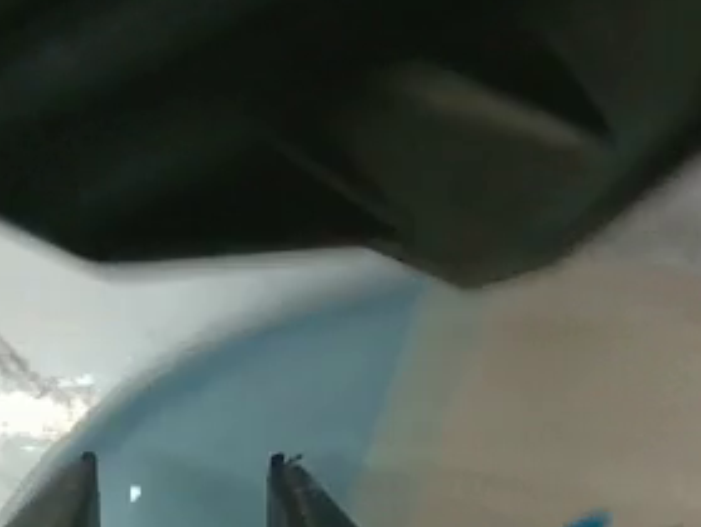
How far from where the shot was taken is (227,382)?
0.557ft

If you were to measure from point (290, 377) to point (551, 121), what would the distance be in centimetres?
10.6

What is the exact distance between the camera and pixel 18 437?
17.1 cm

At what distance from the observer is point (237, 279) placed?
168 millimetres

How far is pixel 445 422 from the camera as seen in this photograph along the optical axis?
0.170 metres

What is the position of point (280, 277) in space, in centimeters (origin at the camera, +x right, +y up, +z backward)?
(-1.2, -0.2, -16.8)

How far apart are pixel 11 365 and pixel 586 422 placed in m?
0.100

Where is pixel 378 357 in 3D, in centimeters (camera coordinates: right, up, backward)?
(0.4, -1.6, -16.9)

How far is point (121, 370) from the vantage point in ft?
0.557

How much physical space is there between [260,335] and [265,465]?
0.023 m

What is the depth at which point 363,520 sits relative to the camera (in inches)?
6.78

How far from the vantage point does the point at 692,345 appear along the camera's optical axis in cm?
16.9

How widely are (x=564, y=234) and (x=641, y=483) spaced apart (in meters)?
0.088

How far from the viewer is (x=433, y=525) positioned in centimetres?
17.2

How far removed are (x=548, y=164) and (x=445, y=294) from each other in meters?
0.090

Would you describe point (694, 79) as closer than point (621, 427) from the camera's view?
Yes

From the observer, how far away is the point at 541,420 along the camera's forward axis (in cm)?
17.0

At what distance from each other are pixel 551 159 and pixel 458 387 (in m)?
0.096

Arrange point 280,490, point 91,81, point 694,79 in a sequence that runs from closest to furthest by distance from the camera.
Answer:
1. point 91,81
2. point 694,79
3. point 280,490

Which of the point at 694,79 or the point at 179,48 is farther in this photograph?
the point at 694,79

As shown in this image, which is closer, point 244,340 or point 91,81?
point 91,81

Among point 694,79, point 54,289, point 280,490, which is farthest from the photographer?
point 54,289

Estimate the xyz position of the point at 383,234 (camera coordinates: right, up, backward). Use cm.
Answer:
(0.3, 0.2, -8.8)
